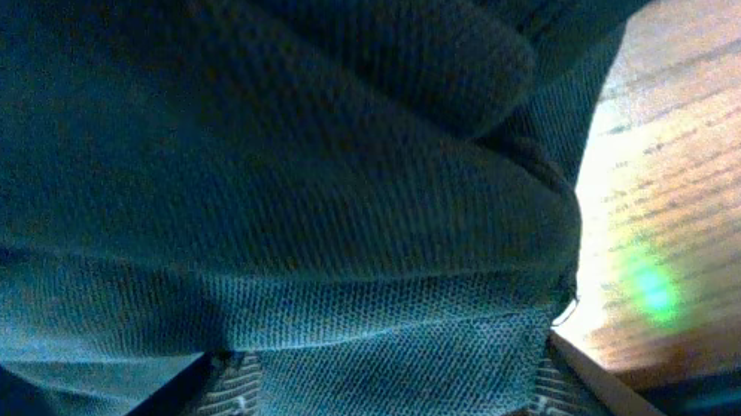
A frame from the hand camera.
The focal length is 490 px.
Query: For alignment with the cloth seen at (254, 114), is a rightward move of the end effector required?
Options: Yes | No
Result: No
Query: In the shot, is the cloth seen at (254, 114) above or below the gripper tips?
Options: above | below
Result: above
